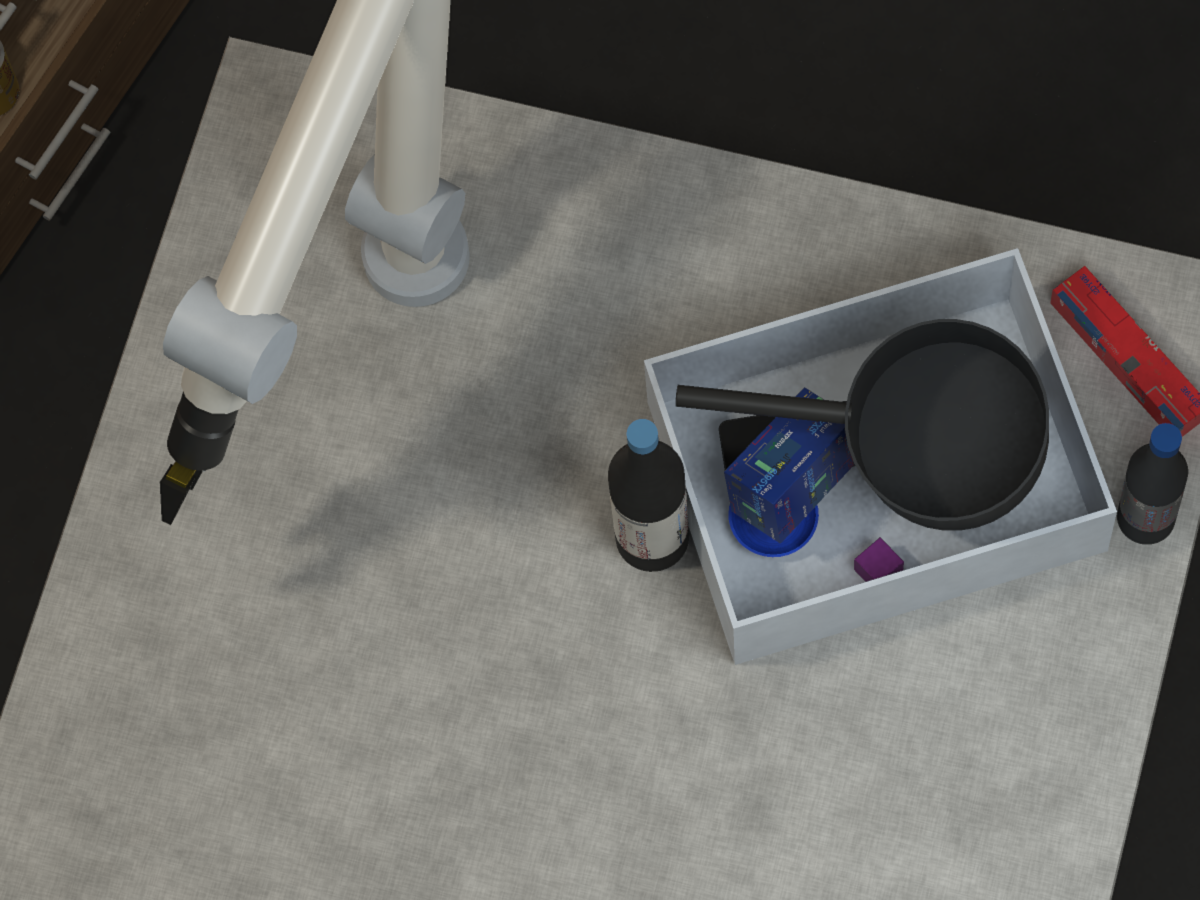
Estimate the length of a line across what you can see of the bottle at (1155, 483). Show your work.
Real span ≈ 5.8 cm
Opposite edges: (1126, 476), (1183, 491)
Span in the image = √((1183 - 1126)² + (491 - 476)²) = 59 px
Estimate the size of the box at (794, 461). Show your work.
Real span ≈ 13.2 cm
Opposite edges: (742, 518), (831, 423)
Span in the image = √((831 - 742)² + (518 - 423)²) = 130 px
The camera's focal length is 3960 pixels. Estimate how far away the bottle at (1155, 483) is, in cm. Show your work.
Depth = focal length · real span / span in the image = 3960 · 5.8 / 59 = 389.3 cm
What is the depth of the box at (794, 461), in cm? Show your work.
Depth = focal length · real span / span in the image = 3960 · 13.2 / 130 = 402.1 cm
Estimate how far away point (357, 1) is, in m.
3.622
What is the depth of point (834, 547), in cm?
405.8
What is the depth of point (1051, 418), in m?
4.097
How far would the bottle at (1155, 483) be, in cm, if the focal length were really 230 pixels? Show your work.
Depth = focal length · real span / span in the image = 230 · 5.8 / 59 = 22.6 cm
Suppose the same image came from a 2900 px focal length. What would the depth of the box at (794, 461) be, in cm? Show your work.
Depth = focal length · real span / span in the image = 2900 · 13.2 / 130 = 294.5 cm
